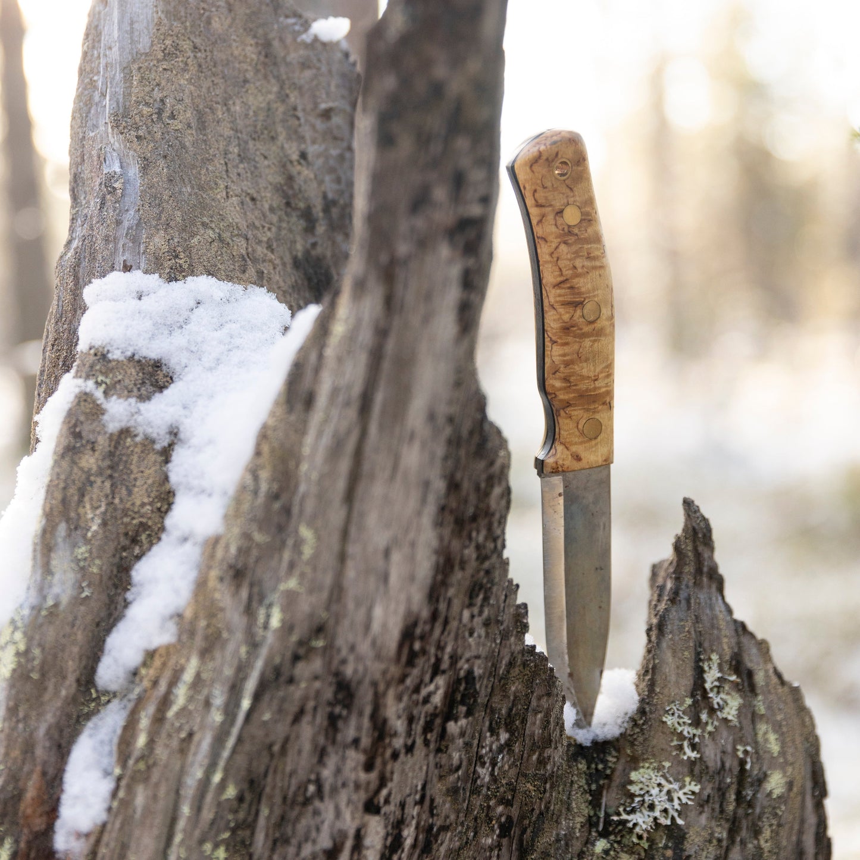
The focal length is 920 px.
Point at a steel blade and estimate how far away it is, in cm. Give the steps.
Location: (577, 579)
Endpoints: (577, 471), (585, 722)
Apparent size = √((585 − 577)² + (722 − 471)²) = 251 px
Actual size ≈ 9.0 cm
Distance from the camera = focal length × actual size / apparent size = 920 × 9.0 / 251 = 33.0 cm
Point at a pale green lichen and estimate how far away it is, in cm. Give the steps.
Location: (654, 800)
Endpoints: (631, 829), (684, 776)
Apparent size = √((684 − 631)² + (829 − 776)²) = 75 px
Actual size ≈ 2.4 cm
Distance from the camera = focal length × actual size / apparent size = 920 × 2.4 / 75 = 29.4 cm
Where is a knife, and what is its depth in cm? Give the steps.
Location: (572, 402)
Endpoints: (559, 131), (585, 724)
Apparent size = √((585 − 559)² + (724 − 131)²) = 594 px
Actual size ≈ 20.3 cm
Distance from the camera = focal length × actual size / apparent size = 920 × 20.3 / 594 = 31.4 cm
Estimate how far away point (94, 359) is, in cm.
27.9
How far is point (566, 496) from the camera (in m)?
0.325
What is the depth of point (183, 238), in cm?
31.5
